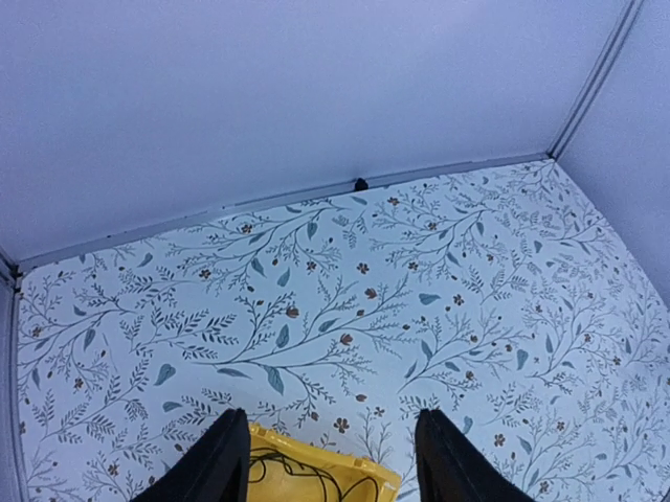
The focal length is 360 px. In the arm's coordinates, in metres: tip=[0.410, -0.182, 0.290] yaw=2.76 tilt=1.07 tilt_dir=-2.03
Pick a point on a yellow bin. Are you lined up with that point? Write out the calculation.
Yellow bin: at (289, 471)
Going straight down, the gripper lands at: (298, 453)
Error right in the picture ≈ -0.006 m
Error up in the picture ≈ -0.017 m
Picture right, in the arm's axes = (cos(yaw), sin(yaw)) = (cos(2.76), sin(2.76)) = (-0.928, 0.372)
Picture up, in the arm's axes = (-sin(yaw), cos(yaw)) = (-0.372, -0.928)
Move = error right × picture right + error up × picture up = -0.006 × (-0.928, 0.372) + (-0.017) × (-0.372, -0.928) = (0.012, 0.014) m
Target = tip + move = (0.410, -0.182) + (0.012, 0.014) = (0.422, -0.168) m
Length of the move = √(0.012² + 0.014²) = 0.018 m
Lined up (within 0.02 m)? 0.018 < 0.02, so yes
